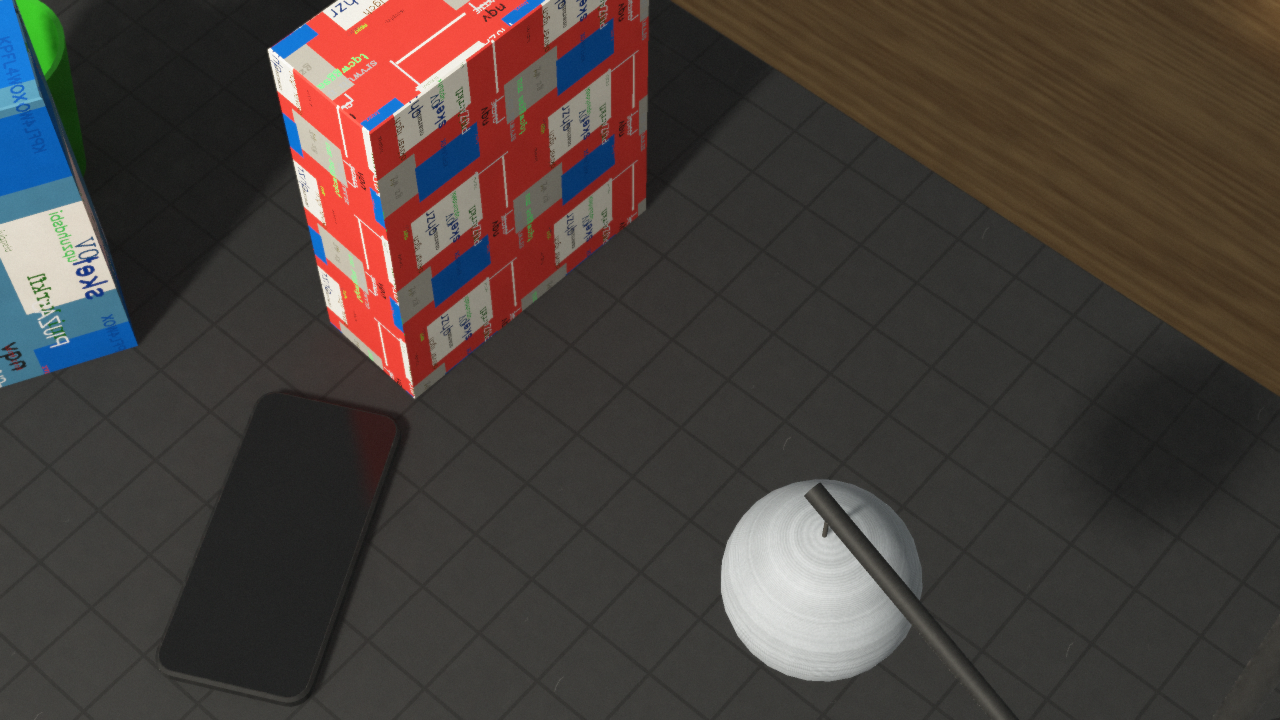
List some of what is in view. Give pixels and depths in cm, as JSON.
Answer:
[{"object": "box", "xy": [460, 160], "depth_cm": 88.0}]

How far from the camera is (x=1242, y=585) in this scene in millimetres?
941

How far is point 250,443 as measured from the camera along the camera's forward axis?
38.14 inches

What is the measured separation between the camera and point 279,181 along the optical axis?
3.483ft

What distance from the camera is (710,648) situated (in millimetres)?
923

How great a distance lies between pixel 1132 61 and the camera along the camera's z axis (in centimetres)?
221.0

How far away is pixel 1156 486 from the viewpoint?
96.9cm

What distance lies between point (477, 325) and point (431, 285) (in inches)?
2.55

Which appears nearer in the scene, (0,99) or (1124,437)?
(0,99)

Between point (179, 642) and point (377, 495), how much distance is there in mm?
114

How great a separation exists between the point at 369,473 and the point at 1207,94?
147.4cm

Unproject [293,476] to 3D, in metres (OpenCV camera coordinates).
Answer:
(-0.165, 0.055, 0.959)

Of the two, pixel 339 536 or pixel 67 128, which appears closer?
pixel 339 536

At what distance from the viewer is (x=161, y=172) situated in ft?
3.49

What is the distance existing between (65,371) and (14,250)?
0.10 meters

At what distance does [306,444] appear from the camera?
0.97m

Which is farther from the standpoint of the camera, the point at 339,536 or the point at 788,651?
the point at 339,536

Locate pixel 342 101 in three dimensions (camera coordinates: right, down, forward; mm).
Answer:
(-121, -105, 821)
